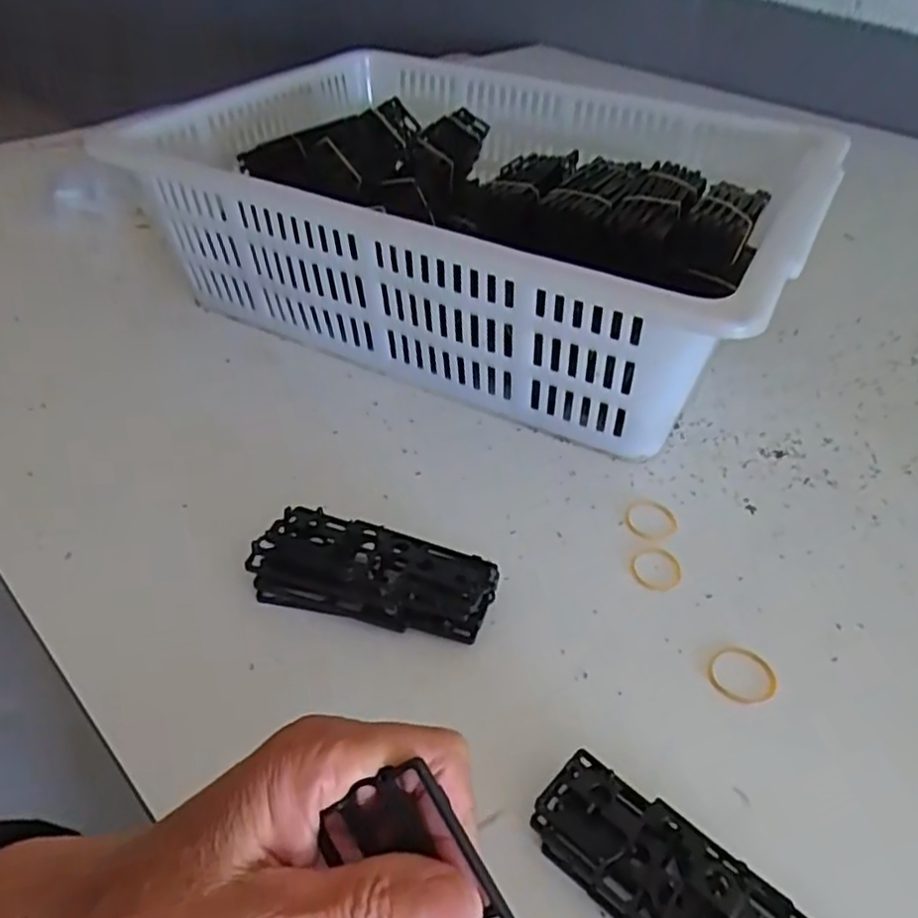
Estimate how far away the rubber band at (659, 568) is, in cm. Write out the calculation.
Opposite edges: (629, 569), (681, 569)
Actual span: about 3.0 cm
Apparent span = 681 - 629 = 52 px
Focal length: about 720 px
Depth = focal length * actual span / apparent span = 720 * 3.0 / 52 = 41.5 cm
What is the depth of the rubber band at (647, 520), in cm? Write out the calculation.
Opposite edges: (624, 520), (676, 520)
Actual span: about 3.2 cm
Apparent span = 676 - 624 = 52 px
Depth = focal length * actual span / apparent span = 720 * 3.2 / 52 = 44.3 cm
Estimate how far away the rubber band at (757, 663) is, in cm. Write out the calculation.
Opposite edges: (706, 675), (776, 675)
Actual span: about 3.5 cm
Apparent span = 776 - 706 = 70 px
Depth = focal length * actual span / apparent span = 720 * 3.5 / 70 = 36.0 cm
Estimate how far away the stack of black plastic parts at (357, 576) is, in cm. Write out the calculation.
Opposite edges: (251, 547), (494, 600)
Actual span: about 13.4 cm
Apparent span = sqrt((494 - 251)^2 + (600 - 547)^2) = 249 px
Depth = focal length * actual span / apparent span = 720 * 13.4 / 249 = 38.7 cm
